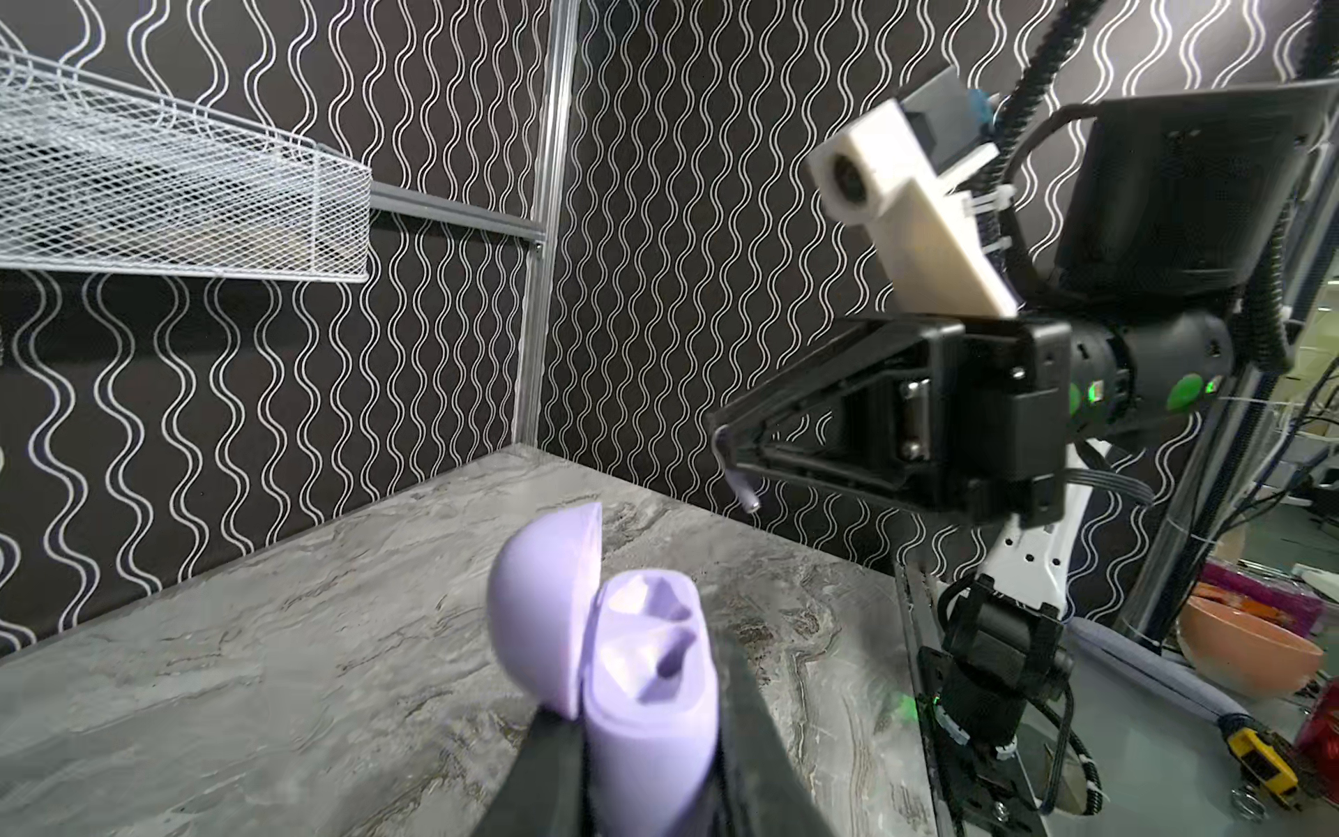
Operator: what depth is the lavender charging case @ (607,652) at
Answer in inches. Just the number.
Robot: 3
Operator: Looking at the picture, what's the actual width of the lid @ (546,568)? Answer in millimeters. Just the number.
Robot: 17
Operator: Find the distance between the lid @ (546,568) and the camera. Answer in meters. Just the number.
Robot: 0.07
